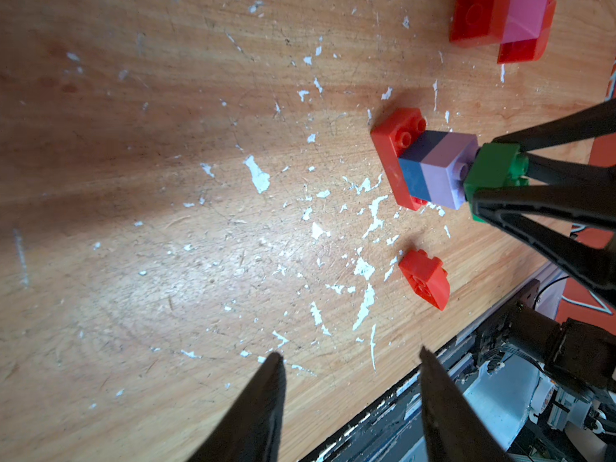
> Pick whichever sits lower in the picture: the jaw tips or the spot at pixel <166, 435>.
the spot at pixel <166, 435>
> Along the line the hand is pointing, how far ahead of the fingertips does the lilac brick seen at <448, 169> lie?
0.088 meters
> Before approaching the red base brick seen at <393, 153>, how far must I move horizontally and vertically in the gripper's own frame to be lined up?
right: 0.031 meters, up: 0.036 meters
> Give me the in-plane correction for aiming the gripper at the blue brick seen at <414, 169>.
right: 0.043 meters, up: 0.029 meters
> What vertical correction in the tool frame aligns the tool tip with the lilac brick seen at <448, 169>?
up: 0.035 meters
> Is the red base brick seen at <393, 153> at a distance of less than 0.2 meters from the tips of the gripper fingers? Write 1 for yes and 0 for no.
1
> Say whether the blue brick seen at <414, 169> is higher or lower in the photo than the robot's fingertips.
higher
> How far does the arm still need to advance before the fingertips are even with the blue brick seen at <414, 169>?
0.107 meters
